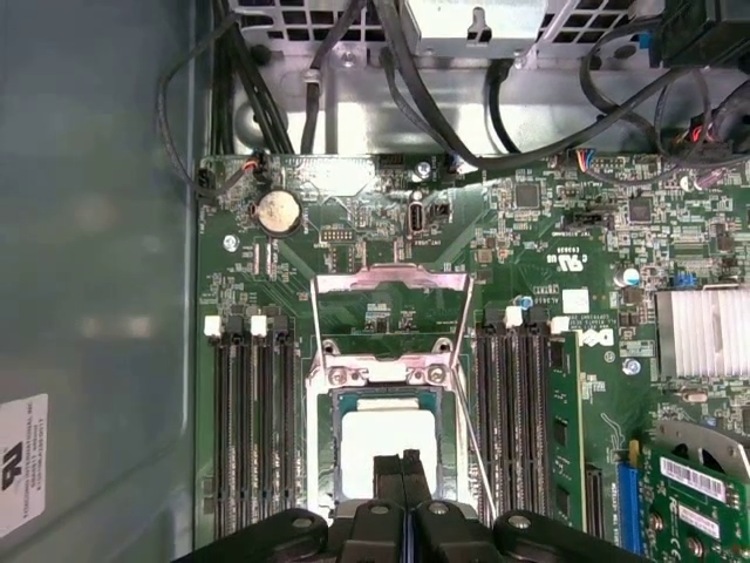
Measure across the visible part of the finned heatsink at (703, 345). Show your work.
Physical size ≈ 4.1 cm
Opposite edges: (703, 291), (703, 377)
Size in pixels = 377 − 291 = 86 px
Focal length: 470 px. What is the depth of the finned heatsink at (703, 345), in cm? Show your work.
Depth = focal length × physical size ÷ size in pixels = 470 × 4.1 ÷ 86 = 22.4 cm
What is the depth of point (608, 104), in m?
0.223
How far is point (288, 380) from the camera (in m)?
0.218
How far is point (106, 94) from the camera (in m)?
0.149
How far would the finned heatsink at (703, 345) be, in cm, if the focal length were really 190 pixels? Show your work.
Depth = focal length × physical size ÷ size in pixels = 190 × 4.1 ÷ 86 = 9.1 cm
